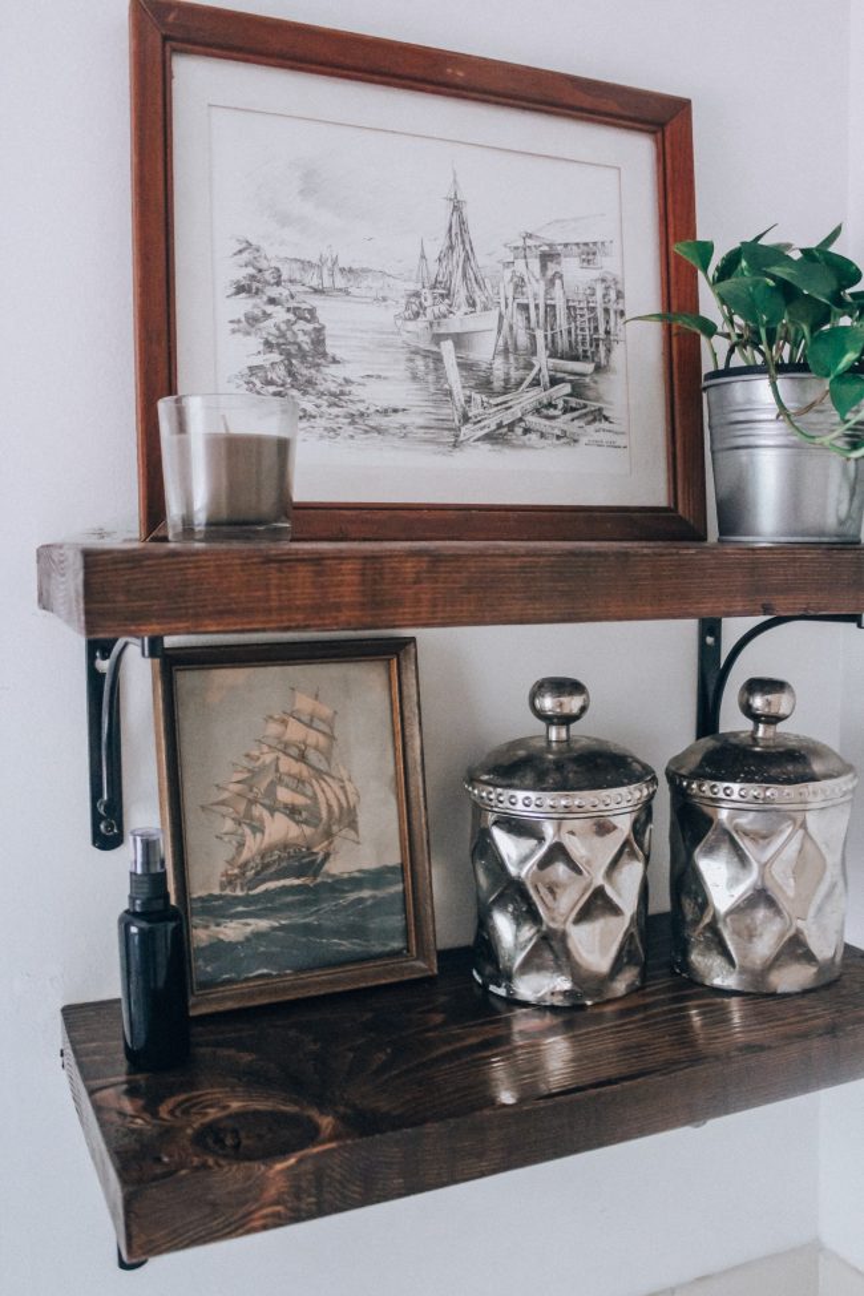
Q: For the candle in glass jar @ (227, 465), is its width over 13 cm? Reply YES or NO.
A: NO.
Q: The harbor sketch artwork @ (424, 294) less wide than 67 cm? Reply YES or NO.
A: YES.
Q: Would you mind estimating how wide the diamond patterned jar @ (561, 859) is? I need it in centimeters. Just the number.
A: 11.0
Q: Let's figure out how wide the black spray bottle is. I need it in centimeters. Just the number.
A: 3.7
Q: how big is the diamond patterned jar @ (561, 859) lengthwise
I need it in centimeters. Just the number.
A: 20.9
Q: Could a parallel gripper set to 7 cm close around the jar lid with knob @ (560, 764)? Reply YES or NO.
A: NO.
Q: Pick the farther one: the candle in glass jar @ (227, 465) or the harbor sketch artwork @ (424, 294).
A: harbor sketch artwork
